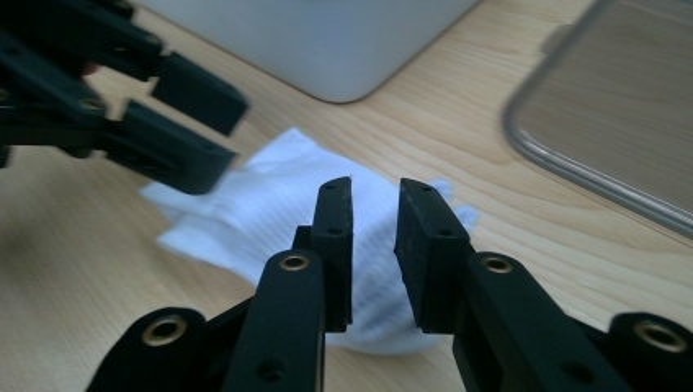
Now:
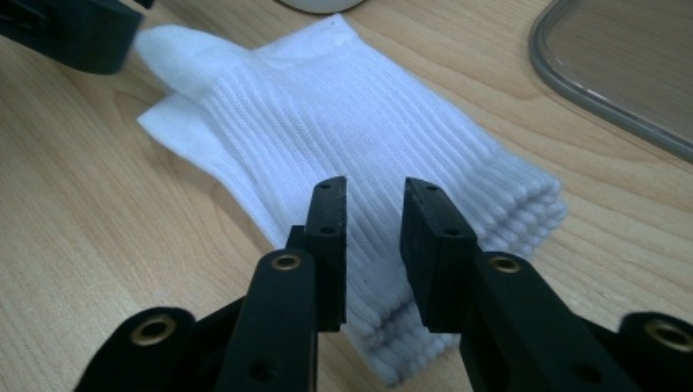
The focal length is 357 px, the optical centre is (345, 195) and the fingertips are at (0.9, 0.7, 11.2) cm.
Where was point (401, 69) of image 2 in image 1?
[406, 145]
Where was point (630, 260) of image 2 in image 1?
[585, 284]
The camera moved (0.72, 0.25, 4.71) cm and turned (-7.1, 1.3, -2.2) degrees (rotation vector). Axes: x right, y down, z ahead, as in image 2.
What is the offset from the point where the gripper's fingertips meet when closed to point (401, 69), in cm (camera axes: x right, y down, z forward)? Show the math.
Same point in image 1: (406, 145)
Lens distortion: small
With the camera's turn undone = (406, 145) rotated by (7.1, -1.3, 2.2) degrees = (402, 101)
Disparity in y = 101 - 69 = 32 px
Pixels from centre = 101 - 195 = -94 px
Depth = (focal length × move down - pixels from centre × move ahead) / disparity = (357 × 0.25 - (-94) × 4.71) / 32 = (89.25 - (-442.74)) / 32 = 531.99 / 32 = 16.6 cm
Right of the camera = (x - centre x) × depth / focal length = (401 - 345) × 16.6 / 357 = 2.6 cm
Down from the camera = (y - centre y) × depth / focal length = (69 - 195) × 16.6 / 357 = -5.9 cm
From the fingertips = (right, down, depth) - fingertips = (2.6, -5.9, 16.6) - (0.9, 0.7, 11.2) = (1.7, -6.6, 5.4) cm
Between the fingers? no
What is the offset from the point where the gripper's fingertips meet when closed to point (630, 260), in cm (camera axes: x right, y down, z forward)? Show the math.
Same point in image 1: (585, 284)
Lens distortion: small
With the camera's turn undone = (585, 284) rotated by (7.1, -1.3, 2.2) degrees = (565, 246)
Disparity in x = 565 - 630 = -65 px
Pixels from centre = 565 - 345 = 220 px
Depth = (focal length × move right - pixels from centre × move ahead) / disparity = (357 × 0.72 - 220 × 4.71) / (-65) = (257.04 - 1036.2) / (-65) = -779.16 / (-65) = 12.0 cm
Right of the camera = (x - centre x) × depth / focal length = (630 - 345) × 12.0 / 357 = 9.6 cm
Down from the camera = (y - centre y) × depth / focal length = (260 - 195) × 12.0 / 357 = 2.2 cm
From the fingertips = (right, down, depth) - fingertips = (9.6, 2.2, 12.0) - (0.9, 0.7, 11.2) = (8.7, 1.5, 0.8) cm
Between the fingers? no
